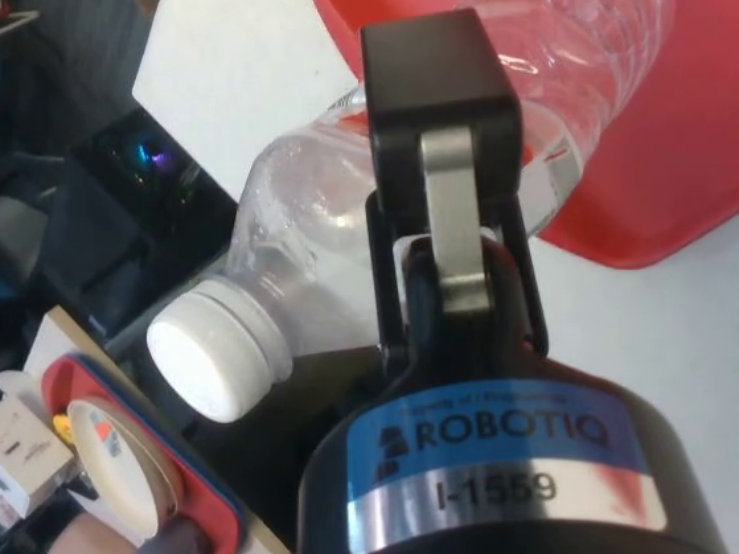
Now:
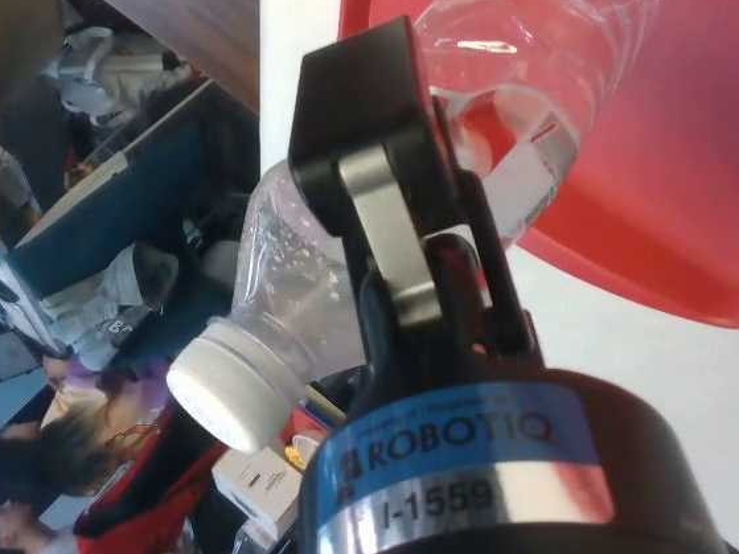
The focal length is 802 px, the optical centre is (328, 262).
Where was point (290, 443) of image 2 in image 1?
[62, 411]
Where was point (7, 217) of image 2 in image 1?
out of view
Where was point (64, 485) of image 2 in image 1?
out of view
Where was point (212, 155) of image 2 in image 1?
[3, 106]
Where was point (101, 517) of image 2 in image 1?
out of view
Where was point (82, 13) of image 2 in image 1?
out of view
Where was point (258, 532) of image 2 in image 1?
[2, 508]
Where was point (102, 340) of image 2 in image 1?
out of view
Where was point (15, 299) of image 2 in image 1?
out of view
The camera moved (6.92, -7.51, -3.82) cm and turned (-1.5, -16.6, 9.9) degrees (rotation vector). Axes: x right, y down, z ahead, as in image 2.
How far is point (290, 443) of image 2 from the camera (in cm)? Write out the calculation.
Same point in image 1: (62, 411)
Lens distortion: small
Corrected for the turn = (62, 411) rotated by (1.5, 16.6, -9.9) degrees = (329, 405)
Disparity in x = 329 - 290 = 39 px
Pixels from centre = 329 - 328 = 1 px
Depth = (focal length · move right - pixels from centre · move ahead) / disparity = (802 · 6.92 - 1 · (-3.82)) / 39 = (5549.84 - (-3.82)) / 39 = 5553.66 / 39 = 142.4 cm
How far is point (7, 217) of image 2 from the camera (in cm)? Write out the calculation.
Same point in image 1: out of view, so can't triangulate
Depth ≈ 219.8 cm
